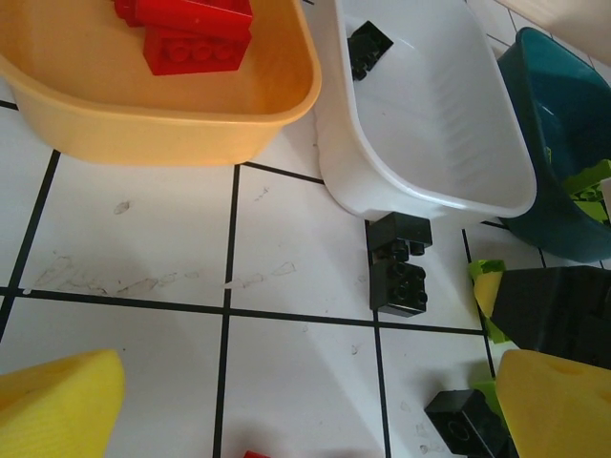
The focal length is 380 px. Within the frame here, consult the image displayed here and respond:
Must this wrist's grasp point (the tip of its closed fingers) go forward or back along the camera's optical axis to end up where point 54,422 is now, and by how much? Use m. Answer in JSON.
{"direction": "back", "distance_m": 0.024}

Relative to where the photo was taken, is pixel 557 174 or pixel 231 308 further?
pixel 557 174

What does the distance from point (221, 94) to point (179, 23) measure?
56mm

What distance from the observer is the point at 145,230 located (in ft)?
0.678

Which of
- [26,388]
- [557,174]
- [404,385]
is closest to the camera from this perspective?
[26,388]

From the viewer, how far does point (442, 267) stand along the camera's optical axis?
11.58 inches

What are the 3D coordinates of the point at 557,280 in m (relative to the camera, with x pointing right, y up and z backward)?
(0.150, -0.029, -0.222)

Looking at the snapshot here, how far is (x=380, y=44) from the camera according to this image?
1.088 feet

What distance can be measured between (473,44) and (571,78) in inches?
7.12

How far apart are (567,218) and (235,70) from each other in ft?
0.930

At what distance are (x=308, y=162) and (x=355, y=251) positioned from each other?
0.073 m

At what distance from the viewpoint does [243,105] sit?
0.877ft

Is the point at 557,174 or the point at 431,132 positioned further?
the point at 557,174

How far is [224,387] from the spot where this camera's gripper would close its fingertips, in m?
0.117

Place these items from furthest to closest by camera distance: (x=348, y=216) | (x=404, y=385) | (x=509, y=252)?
1. (x=509, y=252)
2. (x=348, y=216)
3. (x=404, y=385)

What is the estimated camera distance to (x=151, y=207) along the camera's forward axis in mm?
213

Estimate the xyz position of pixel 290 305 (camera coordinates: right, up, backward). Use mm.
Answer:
(-8, -45, -226)

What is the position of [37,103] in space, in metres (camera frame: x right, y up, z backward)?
(-0.109, 0.052, -0.153)

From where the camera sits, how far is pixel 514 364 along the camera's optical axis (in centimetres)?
8.8

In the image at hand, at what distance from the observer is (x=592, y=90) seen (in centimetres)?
43.7

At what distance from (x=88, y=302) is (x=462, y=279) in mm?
258

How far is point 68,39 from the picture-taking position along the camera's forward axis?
0.747 feet

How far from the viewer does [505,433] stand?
0.218 metres

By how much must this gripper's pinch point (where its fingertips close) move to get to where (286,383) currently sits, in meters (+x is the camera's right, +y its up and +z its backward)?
(-0.011, -0.049, -0.114)

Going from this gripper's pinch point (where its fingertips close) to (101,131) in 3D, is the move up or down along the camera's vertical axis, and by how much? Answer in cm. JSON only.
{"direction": "up", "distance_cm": 8.0}

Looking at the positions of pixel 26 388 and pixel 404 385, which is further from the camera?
pixel 404 385

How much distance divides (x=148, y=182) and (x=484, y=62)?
0.994 feet
